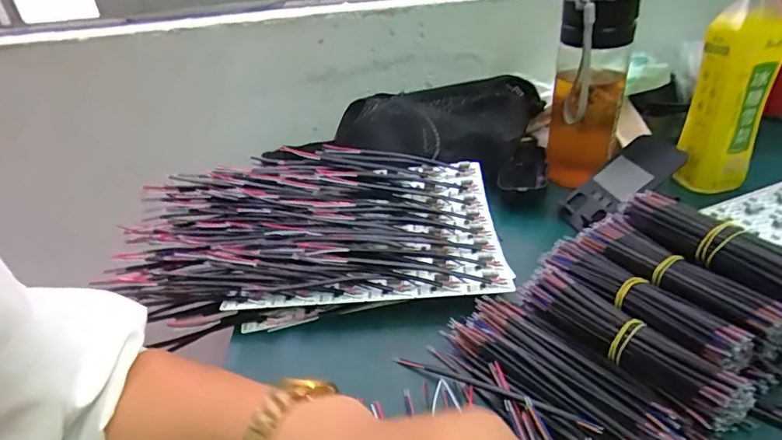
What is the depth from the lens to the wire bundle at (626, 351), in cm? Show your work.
Edge pixels: (531, 284), (746, 416)
True span across the view ≈ 16.8 cm
Apparent span = √((746 - 531)² + (416 - 284)²) = 252 px
Focal length ≈ 480 px
Distance = focal length · true span / apparent span = 480 · 16.8 / 252 = 32.0 cm
